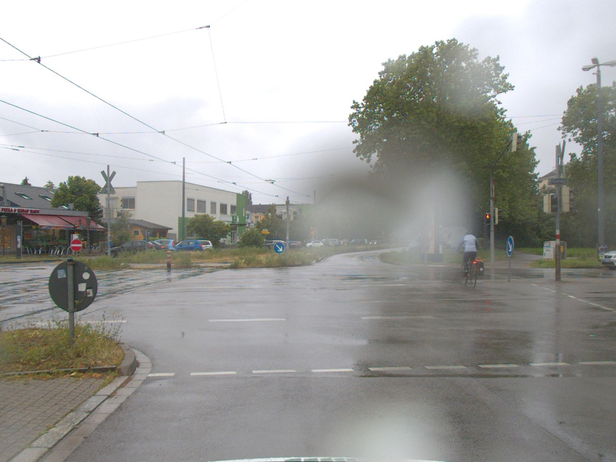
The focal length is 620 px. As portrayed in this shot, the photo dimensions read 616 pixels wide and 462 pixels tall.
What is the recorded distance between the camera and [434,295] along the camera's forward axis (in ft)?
53.3

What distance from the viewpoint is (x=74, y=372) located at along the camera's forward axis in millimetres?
6614

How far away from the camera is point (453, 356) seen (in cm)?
818

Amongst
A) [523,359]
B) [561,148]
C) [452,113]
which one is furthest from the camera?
[452,113]

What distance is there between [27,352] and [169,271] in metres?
23.1

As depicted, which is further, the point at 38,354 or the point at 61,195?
the point at 61,195

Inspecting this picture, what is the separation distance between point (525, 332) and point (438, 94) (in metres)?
37.6

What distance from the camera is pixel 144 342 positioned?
913 cm

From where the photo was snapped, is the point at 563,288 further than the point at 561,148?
No

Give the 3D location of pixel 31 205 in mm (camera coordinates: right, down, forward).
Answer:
(-28890, -2510, 64678)

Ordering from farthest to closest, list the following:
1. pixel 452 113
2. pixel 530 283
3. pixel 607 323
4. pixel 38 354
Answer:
pixel 452 113 > pixel 530 283 > pixel 607 323 > pixel 38 354

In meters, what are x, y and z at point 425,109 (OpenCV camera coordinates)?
(9.04, -8.88, 47.76)

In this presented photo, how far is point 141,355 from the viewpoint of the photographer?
8115 mm

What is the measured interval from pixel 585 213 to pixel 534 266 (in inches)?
1338

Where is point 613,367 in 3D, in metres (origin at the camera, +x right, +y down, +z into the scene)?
(3.77, 1.60, 7.71)

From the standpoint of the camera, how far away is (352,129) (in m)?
51.6

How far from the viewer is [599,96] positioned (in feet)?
116

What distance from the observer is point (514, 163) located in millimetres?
47244

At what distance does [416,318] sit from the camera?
12.0m

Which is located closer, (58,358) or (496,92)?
(58,358)

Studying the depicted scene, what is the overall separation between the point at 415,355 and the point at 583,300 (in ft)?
28.4

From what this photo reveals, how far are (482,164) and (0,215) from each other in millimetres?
41338

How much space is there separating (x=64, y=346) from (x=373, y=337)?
15.2ft
